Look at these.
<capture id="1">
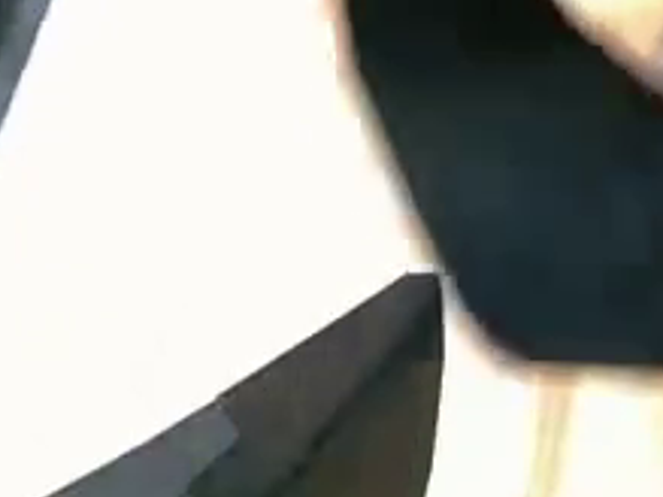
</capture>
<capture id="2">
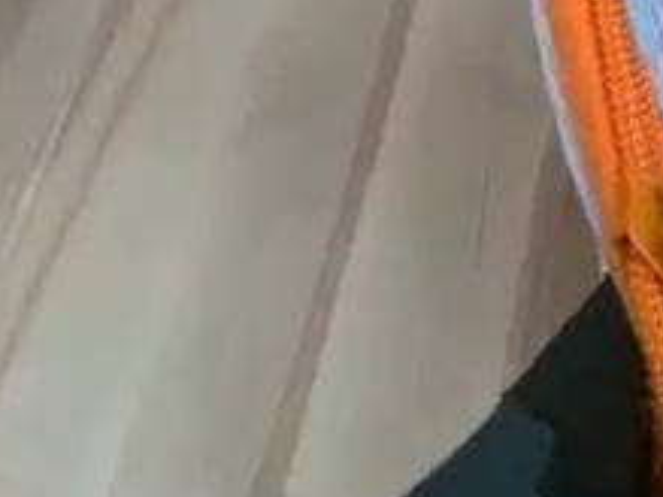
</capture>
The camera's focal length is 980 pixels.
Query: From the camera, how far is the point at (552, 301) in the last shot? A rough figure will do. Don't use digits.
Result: Two hundred eighty-four millimetres.
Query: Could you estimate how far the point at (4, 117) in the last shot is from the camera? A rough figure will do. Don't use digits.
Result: Three hundred six millimetres.
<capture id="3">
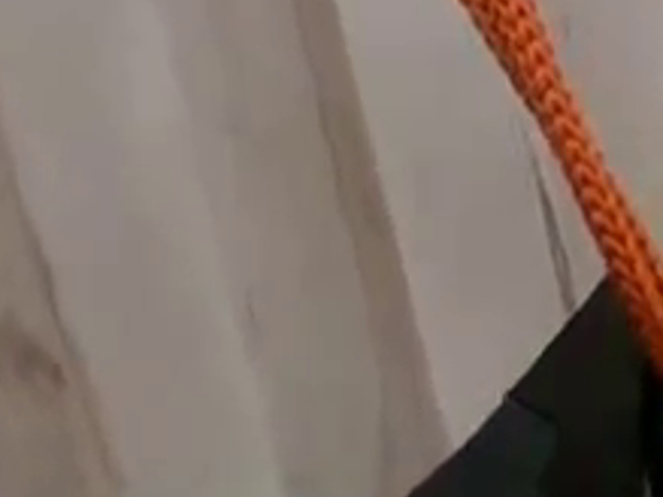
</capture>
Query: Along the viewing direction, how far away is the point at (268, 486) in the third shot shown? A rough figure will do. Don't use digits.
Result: Two hundred seventy-five millimetres.
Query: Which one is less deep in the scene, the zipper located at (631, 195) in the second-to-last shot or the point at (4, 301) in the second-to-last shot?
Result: The zipper located at (631, 195) in the second-to-last shot.
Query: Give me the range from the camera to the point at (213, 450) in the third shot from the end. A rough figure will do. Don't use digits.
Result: Seventy-one millimetres.
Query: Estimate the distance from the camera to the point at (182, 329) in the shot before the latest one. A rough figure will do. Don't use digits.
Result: Two hundred ninety-one millimetres.
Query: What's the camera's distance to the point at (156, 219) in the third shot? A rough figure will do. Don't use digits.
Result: Two hundred sixty-six millimetres.
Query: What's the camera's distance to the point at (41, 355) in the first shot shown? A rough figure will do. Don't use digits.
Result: Two hundred thirty-five millimetres.
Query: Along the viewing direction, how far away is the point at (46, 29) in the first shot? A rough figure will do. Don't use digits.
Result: Two hundred fifty-eight millimetres.
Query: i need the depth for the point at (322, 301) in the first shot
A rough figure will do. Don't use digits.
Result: Two hundred twenty-two millimetres.
